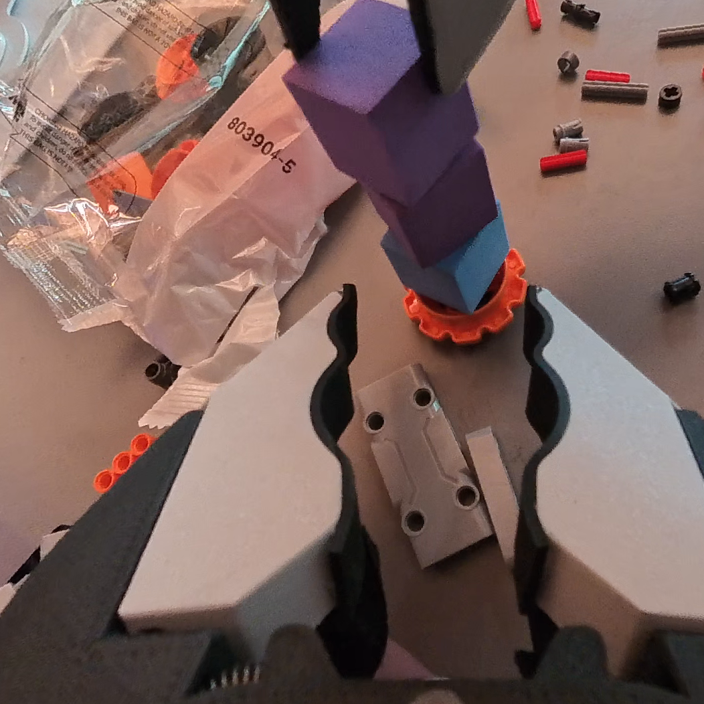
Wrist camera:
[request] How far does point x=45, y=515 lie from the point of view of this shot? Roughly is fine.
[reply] 8in
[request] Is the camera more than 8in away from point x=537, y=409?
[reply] no
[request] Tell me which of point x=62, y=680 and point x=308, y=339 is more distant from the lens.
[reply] point x=308, y=339
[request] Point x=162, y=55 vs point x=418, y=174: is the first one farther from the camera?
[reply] yes
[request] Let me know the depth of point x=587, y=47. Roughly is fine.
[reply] 8in
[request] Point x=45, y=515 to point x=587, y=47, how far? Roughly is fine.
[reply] 10in
